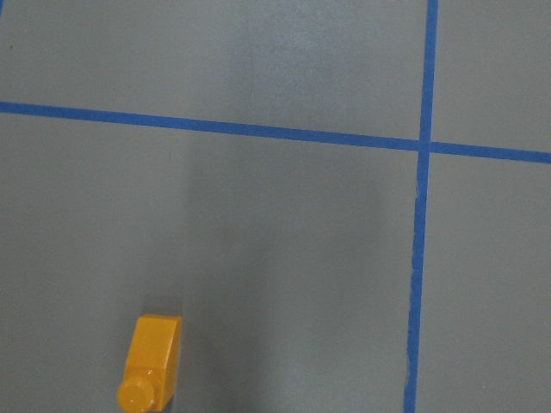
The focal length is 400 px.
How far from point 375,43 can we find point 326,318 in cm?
25.1

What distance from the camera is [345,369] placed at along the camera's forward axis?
33.1cm

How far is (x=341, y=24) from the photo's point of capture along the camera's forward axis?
367 millimetres

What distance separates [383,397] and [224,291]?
0.16 m

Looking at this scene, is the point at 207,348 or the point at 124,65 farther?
the point at 124,65

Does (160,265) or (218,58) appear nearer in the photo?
(160,265)

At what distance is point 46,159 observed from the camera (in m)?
0.35

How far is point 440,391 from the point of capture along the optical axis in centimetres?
33.0

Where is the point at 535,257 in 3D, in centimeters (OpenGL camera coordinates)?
(22.5, -4.6, -34.4)

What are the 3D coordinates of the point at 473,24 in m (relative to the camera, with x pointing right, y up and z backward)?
(0.182, 0.168, -0.368)

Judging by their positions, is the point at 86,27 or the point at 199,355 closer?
the point at 199,355

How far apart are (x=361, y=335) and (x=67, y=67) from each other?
1.153ft

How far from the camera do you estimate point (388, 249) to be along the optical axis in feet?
1.13

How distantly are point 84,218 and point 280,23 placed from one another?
0.812 ft

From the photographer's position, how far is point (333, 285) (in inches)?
13.37

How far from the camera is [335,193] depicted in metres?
0.35

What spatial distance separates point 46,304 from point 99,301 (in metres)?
0.04

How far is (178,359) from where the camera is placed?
0.33m

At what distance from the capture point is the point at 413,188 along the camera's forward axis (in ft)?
1.15

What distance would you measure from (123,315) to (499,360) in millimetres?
318

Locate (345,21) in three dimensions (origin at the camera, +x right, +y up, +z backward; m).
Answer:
(0.064, 0.169, -0.367)
